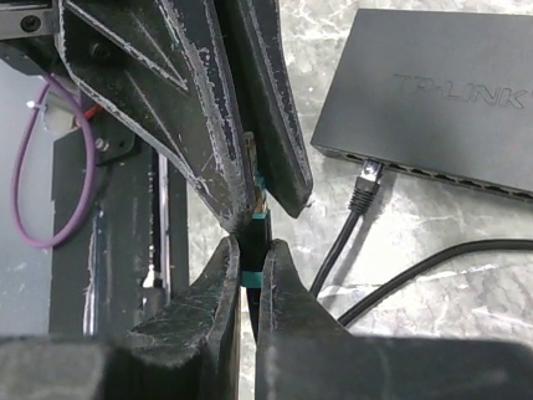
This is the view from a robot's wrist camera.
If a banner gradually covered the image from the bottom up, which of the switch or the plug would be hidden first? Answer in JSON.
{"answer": "the plug"}

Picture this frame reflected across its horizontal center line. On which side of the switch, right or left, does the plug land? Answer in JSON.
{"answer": "left"}

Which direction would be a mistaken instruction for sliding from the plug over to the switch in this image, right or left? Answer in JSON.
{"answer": "left"}

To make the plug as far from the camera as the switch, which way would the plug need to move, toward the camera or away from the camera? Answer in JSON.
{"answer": "away from the camera"}

